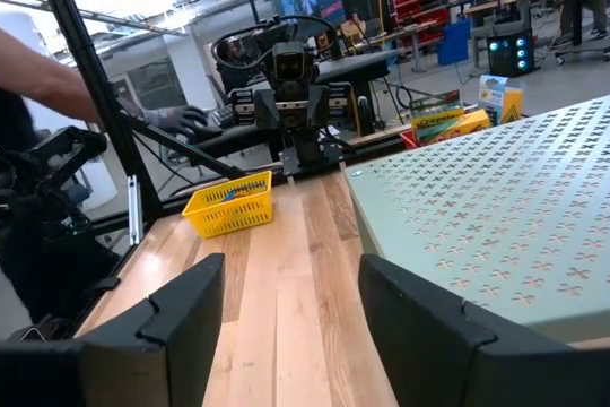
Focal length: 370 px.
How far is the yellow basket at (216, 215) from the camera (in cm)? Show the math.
Actual size ≈ 14.4 cm
Opposite edges: (186, 218), (271, 195)
Size in the image = √((271 − 186)² + (218 − 195)²) = 88 px
Distance from the camera = focal length × actual size ÷ size in the image = 370 × 14.4 ÷ 88 = 60.5 cm
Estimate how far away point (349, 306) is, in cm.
36.6
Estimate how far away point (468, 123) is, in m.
0.52
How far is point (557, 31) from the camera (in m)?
4.48
